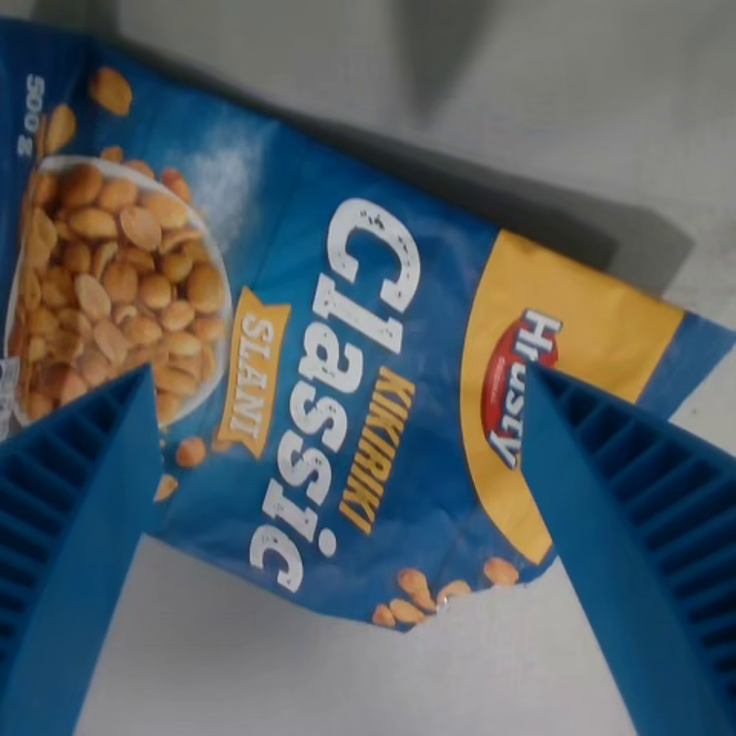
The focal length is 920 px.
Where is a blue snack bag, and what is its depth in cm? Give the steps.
Pixel: (338, 328)
Endpoints: (247, 576), (361, 162)
Size in the image = √((361 - 247)² + (576 - 162)²) = 429 px
Real size ≈ 13.7 cm
Distance from the camera = focal length × real size / size in the image = 920 × 13.7 / 429 = 29.4 cm
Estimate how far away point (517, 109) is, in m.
0.27
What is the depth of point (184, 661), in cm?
33.8
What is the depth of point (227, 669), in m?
0.34
